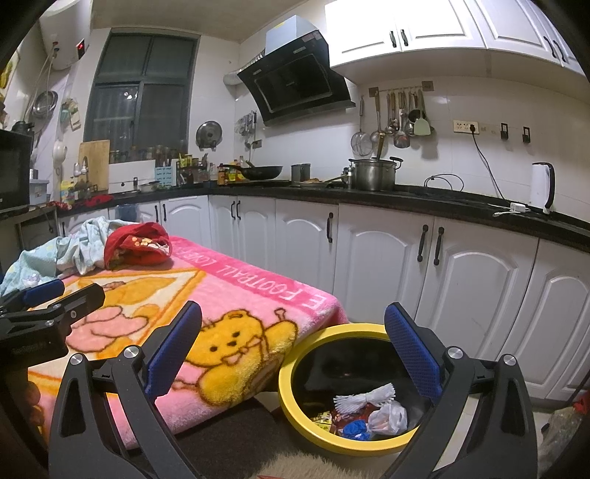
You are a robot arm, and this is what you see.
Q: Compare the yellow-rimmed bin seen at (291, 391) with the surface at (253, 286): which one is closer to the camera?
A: Closer: the yellow-rimmed bin seen at (291, 391)
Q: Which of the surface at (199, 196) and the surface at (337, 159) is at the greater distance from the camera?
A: The surface at (199, 196) lies farther out.
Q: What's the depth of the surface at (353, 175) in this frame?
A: Estimated at 1.24 m.
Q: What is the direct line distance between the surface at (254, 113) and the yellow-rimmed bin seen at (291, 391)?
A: Close to 2.34 m.
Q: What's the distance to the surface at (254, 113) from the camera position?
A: Somewhere near 2.01 m.
